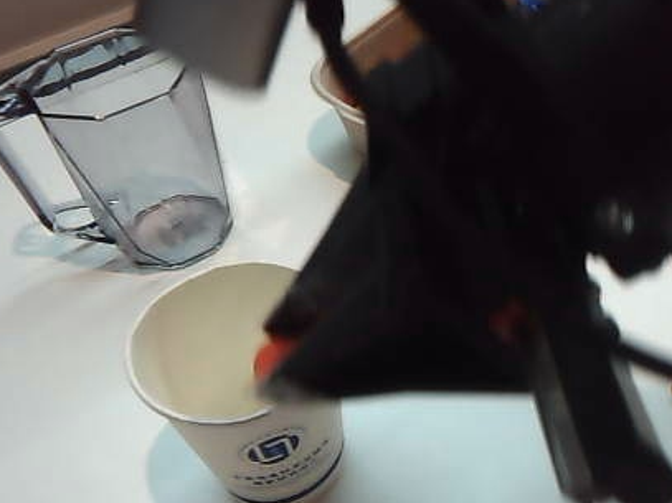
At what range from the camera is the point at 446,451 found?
12.29 inches

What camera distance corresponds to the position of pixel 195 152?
14.96 inches

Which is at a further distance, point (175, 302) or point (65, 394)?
point (65, 394)

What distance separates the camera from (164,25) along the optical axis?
0.130 m

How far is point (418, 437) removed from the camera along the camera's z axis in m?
0.319

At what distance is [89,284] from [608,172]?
332 millimetres

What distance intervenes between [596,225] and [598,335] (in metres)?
0.027

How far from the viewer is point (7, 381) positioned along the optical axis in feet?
1.242

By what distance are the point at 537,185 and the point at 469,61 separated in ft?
0.097

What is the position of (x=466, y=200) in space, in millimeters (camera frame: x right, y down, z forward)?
(26, -10, 149)

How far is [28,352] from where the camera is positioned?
390 millimetres

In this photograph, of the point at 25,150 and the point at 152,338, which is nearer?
the point at 152,338

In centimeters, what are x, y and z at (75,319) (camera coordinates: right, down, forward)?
(-13.4, 3.6, 40.2)

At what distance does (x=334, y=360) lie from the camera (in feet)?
0.611

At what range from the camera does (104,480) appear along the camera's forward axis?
330 mm

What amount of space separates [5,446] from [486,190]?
0.287 m

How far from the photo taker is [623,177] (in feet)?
0.481

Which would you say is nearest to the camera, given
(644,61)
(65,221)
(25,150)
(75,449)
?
(644,61)

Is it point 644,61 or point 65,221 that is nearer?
point 644,61

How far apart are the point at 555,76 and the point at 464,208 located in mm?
31

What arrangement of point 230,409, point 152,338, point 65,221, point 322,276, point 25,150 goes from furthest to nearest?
point 25,150 > point 65,221 > point 230,409 > point 152,338 > point 322,276

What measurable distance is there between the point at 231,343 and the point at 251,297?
0.92 inches

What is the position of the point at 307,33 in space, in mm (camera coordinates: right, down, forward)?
(-20, -164, 582)
